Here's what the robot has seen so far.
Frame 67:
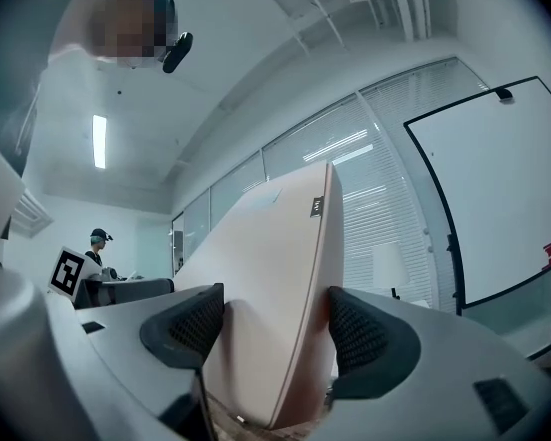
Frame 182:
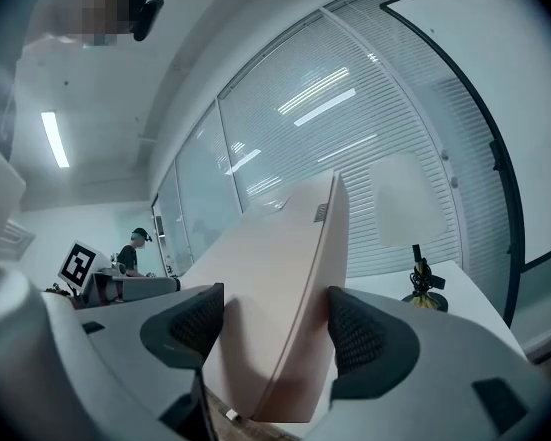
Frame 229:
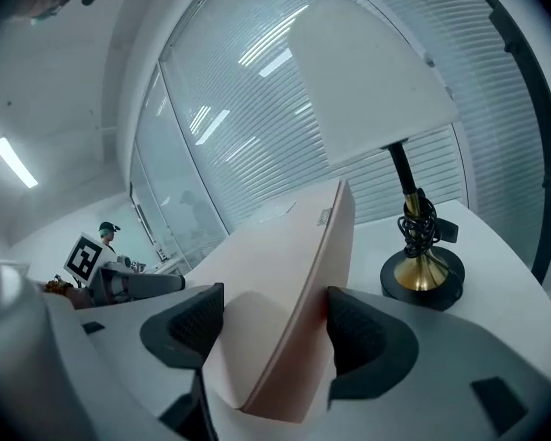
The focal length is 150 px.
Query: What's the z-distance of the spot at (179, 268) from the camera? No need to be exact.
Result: 1.7 m
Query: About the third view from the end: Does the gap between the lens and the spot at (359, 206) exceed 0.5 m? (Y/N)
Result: Y
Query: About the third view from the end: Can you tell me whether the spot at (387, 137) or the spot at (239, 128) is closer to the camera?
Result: The spot at (387, 137)
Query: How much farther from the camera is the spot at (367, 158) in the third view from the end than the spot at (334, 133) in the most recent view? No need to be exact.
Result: 0.8 m
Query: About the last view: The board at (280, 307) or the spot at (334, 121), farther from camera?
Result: The spot at (334, 121)
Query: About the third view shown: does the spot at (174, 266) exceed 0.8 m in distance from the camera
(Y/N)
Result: Y
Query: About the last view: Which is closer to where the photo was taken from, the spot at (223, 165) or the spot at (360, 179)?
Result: The spot at (360, 179)
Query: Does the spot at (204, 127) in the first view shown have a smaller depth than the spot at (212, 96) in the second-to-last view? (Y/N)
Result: N
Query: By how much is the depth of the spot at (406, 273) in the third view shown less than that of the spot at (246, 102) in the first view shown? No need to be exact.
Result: 1.7 m
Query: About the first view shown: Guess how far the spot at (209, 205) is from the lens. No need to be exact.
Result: 2.1 m
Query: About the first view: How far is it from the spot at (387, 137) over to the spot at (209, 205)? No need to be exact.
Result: 2.2 m
